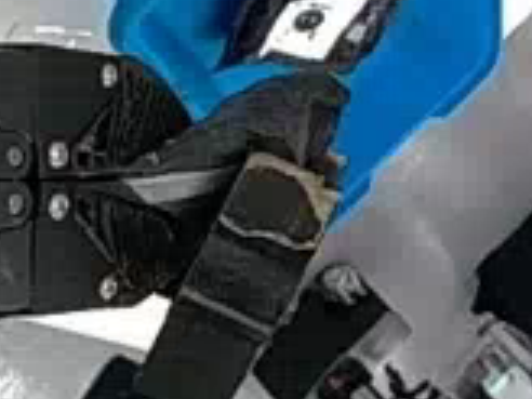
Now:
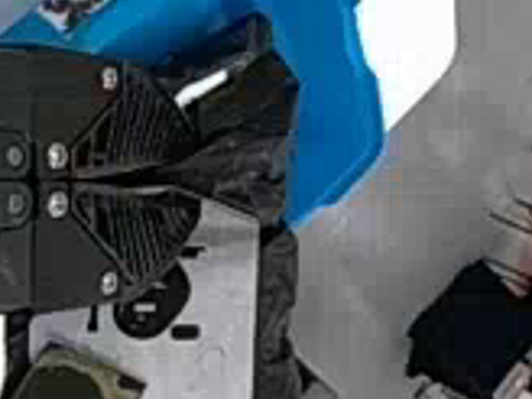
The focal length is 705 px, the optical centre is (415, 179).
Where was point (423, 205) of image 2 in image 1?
[498, 143]
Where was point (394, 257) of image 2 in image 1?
[466, 195]
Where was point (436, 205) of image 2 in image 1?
[511, 144]
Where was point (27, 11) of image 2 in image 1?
out of view
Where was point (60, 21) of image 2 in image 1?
out of view
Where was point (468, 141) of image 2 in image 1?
out of view
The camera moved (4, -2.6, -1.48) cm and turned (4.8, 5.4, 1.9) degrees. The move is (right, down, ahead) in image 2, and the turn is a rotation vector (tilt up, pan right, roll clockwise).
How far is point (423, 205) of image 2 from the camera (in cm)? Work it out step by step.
Match in image 1: (498, 143)
Lens distortion: small
Without the rotation = (498, 143) rotated by (-4.8, -5.4, -1.9) degrees = (431, 201)
Disparity in x = 431 - 423 = 8 px, too small to triangulate
Estimated depth ≈ 368.3 cm
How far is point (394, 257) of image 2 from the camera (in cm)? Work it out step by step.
Match in image 1: (466, 195)
Lens distortion: small
Without the rotation = (466, 195) rotated by (-4.8, -5.4, -1.9) degrees = (401, 254)
Disparity in x = 401 - 394 = 7 px, too small to triangulate
Estimated depth ≈ 386.1 cm
